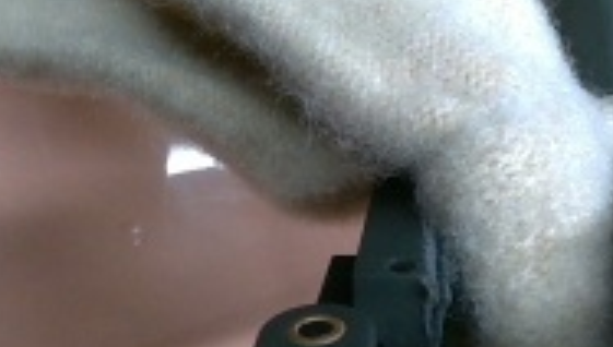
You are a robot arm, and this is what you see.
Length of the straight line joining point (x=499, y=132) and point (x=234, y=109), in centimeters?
Approximately 3.9 centimeters.
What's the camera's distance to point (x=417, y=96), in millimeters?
Maybe 106 millimeters.
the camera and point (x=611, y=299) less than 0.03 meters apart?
nope
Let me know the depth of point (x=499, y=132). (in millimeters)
It's 91 millimeters away.
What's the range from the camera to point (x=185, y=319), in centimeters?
About 21.9 centimeters.
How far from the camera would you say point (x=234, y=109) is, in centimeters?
Somewhere near 10.8 centimeters.
